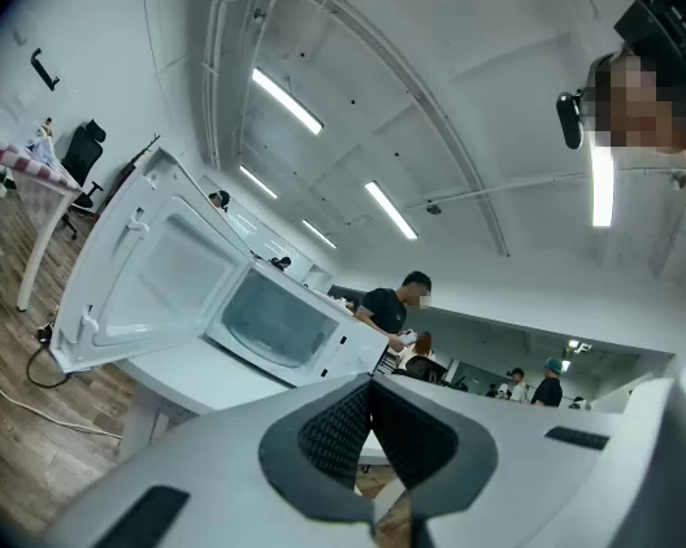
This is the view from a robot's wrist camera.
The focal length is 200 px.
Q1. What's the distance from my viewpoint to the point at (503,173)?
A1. 1.82 m

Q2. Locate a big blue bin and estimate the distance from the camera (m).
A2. Can't see any big blue bin

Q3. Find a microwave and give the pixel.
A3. (279,322)

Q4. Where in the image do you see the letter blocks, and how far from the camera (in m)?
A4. Not in this picture

